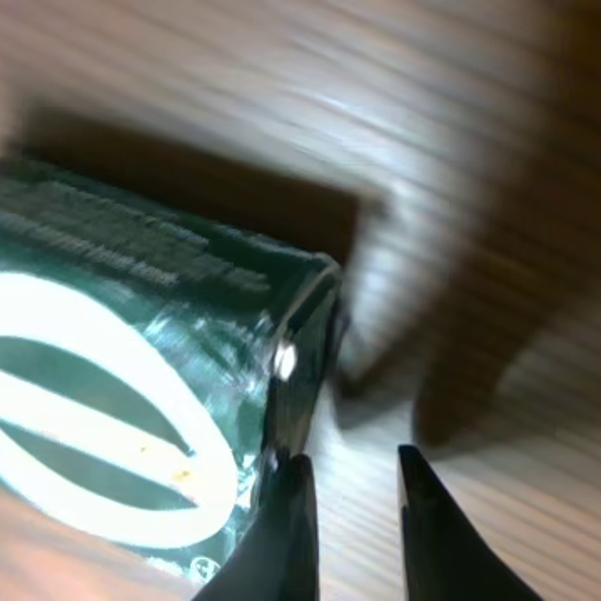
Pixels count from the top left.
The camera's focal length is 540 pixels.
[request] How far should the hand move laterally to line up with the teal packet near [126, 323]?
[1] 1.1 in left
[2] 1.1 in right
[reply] [1]
